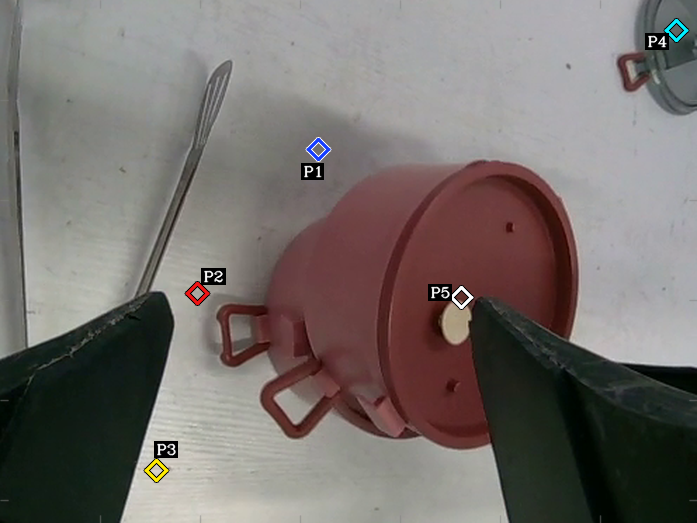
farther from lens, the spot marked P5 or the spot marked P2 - the spot marked P2
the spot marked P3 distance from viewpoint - 13.1 in
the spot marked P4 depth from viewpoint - 23.1 in
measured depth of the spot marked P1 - 15.3 in
